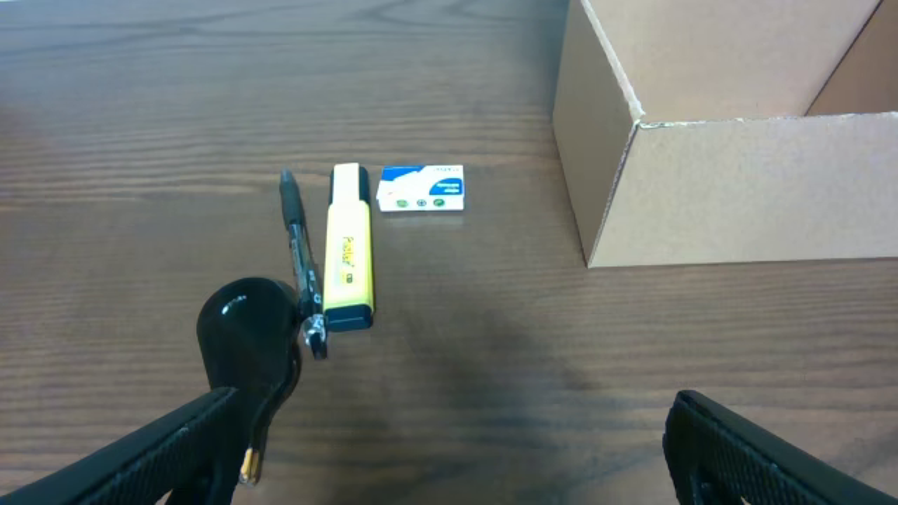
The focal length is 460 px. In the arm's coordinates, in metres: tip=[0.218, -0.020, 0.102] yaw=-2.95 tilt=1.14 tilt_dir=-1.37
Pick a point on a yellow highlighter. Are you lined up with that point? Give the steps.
Yellow highlighter: at (347, 257)
Where the gripper would land if lowered straight down: below the picture
Gap right in the picture ≈ -0.059 m
Gap up in the picture ≈ 0.120 m
Picture right, in the arm's axes = (cos(yaw), sin(yaw)) = (cos(-2.95), sin(-2.95)) = (-0.982, -0.190)
Picture up, in the arm's axes = (-sin(yaw), cos(yaw)) = (0.190, -0.982)
Move = gap right · picture right + gap up · picture up = -0.059 · (-0.982, -0.190) + 0.120 · (0.190, -0.982) = (0.081, -0.107) m
New position = tip + move = (0.218, -0.020) + (0.081, -0.107) = (0.299, -0.127) m
Distance to move = √(0.081² + (-0.107)²) = 0.134 m
Lined up (within 0.02 m)? 0.134 ≥ 0.02, so no
